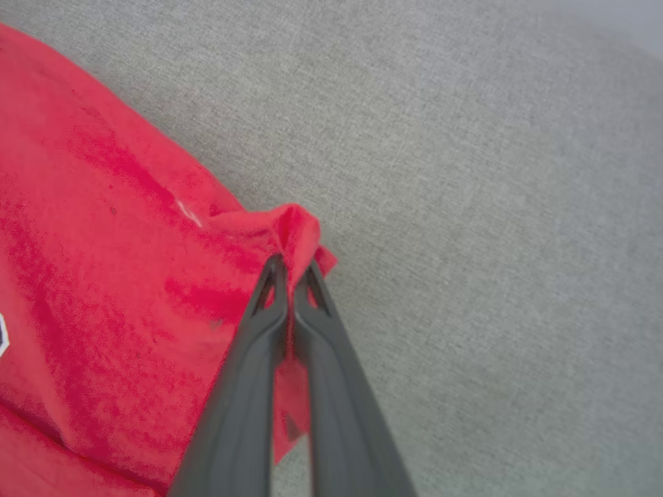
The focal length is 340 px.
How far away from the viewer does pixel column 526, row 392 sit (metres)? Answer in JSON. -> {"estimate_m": 0.183}
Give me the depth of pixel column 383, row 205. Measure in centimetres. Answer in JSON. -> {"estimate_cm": 18.4}
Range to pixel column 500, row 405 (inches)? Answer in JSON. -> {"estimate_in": 7.1}
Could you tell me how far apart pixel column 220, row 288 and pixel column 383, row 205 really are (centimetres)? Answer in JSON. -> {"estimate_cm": 9.4}
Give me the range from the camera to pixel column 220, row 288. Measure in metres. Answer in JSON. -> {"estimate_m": 0.160}
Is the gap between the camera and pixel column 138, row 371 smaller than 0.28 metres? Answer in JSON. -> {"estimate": true}
